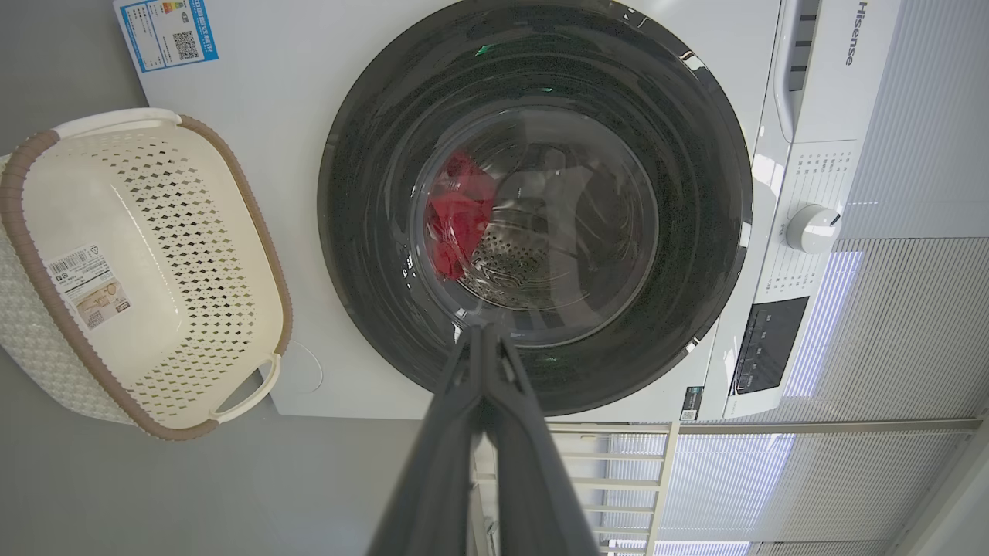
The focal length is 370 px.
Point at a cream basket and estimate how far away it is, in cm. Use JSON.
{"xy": [145, 310], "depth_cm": 40.2}
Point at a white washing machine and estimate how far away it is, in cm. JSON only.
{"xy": [551, 167], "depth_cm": 44.3}
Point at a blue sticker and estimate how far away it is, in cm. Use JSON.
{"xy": [170, 33], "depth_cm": 35.4}
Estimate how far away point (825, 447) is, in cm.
149.9
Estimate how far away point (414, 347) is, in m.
0.45
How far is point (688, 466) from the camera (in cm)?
151.8
